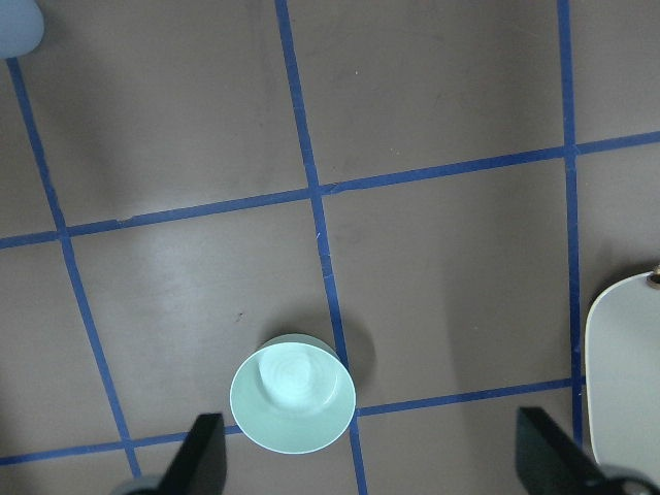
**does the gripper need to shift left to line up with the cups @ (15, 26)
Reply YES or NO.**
YES

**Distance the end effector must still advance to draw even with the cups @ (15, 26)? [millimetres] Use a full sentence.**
Counting only the direction the gripper points, the cups @ (15, 26) is ahead of the jaw tips by 225 millimetres.

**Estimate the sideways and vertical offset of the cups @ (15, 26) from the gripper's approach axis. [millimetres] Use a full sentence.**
Aligning the claw with the cups @ (15, 26) in the end effector's frame takes 254 millimetres to the left and 203 millimetres up.

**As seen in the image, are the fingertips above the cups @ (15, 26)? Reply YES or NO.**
NO.

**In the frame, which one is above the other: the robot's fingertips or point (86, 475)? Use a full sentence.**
In the frame, the robot's fingertips are above point (86, 475).

